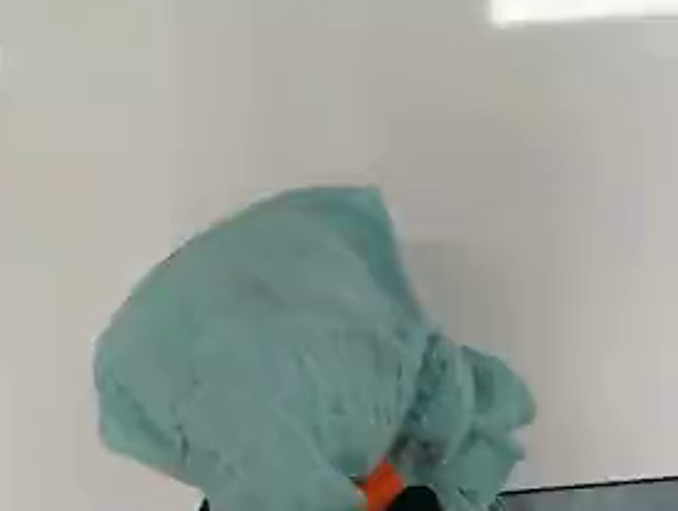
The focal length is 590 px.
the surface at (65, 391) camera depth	11.2 inches.
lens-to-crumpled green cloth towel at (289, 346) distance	4.6 inches.
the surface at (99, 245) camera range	11.6 inches.
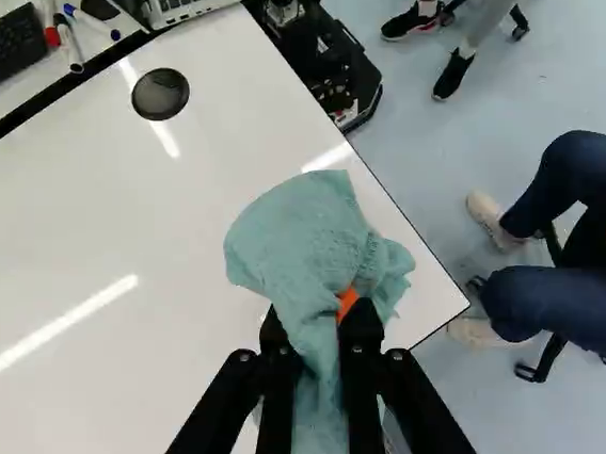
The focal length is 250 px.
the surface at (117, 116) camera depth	16.2 inches.
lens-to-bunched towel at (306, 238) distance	4.8 inches.
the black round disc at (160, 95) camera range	16.2 inches.
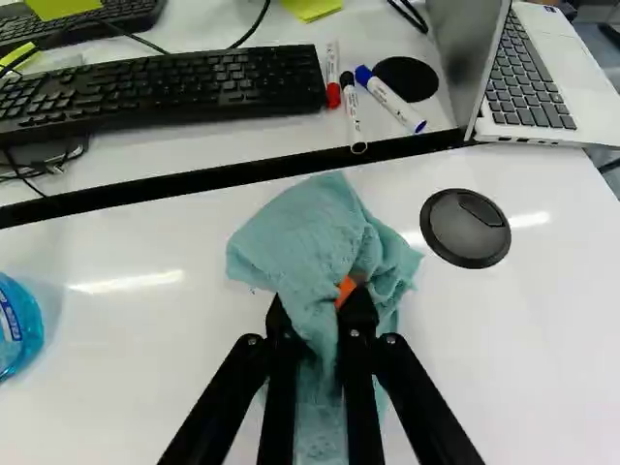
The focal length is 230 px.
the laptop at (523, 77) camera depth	11.3 inches.
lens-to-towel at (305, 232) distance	4.5 inches.
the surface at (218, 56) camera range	11.7 inches.
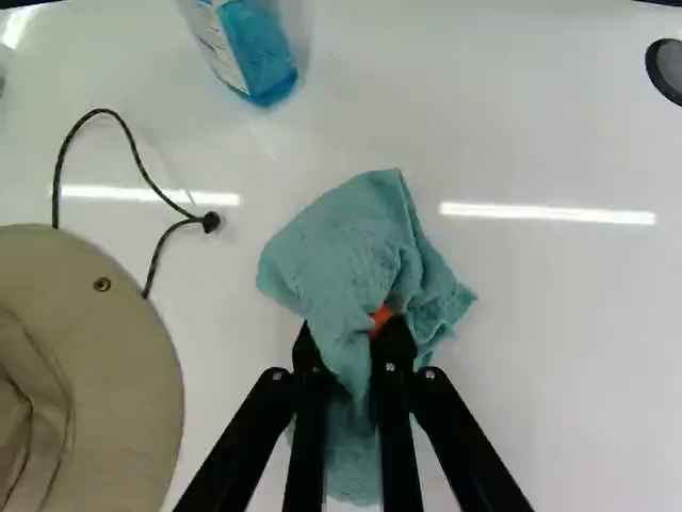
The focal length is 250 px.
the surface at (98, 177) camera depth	9.5 inches.
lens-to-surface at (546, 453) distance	7.7 inches.
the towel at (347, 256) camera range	4.6 inches.
